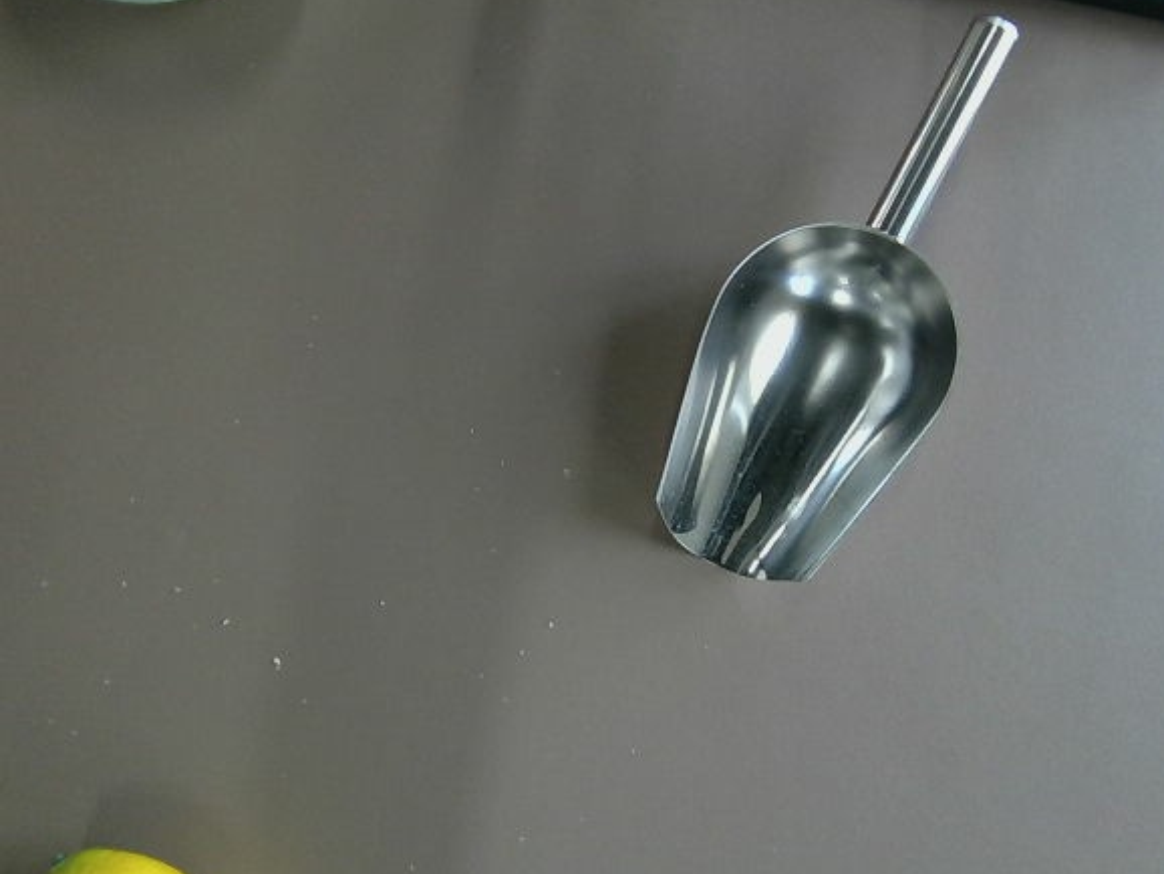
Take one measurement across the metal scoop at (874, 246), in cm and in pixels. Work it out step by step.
Physical size: about 23.4 cm
Endpoints: (733, 571), (972, 23)
Size in the image = sqrt((972 - 733)^2 + (571 - 23)^2) = 598 px
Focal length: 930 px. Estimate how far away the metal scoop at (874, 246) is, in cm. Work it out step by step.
Distance = focal length * physical size / size in the image = 930 * 23.4 / 598 = 36.4 cm
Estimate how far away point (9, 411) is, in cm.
39.0
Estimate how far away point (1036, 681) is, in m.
0.390
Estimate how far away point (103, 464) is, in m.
0.389
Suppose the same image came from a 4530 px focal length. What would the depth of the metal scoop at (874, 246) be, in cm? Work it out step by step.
Distance = focal length * physical size / size in the image = 4530 * 23.4 / 598 = 177.3 cm
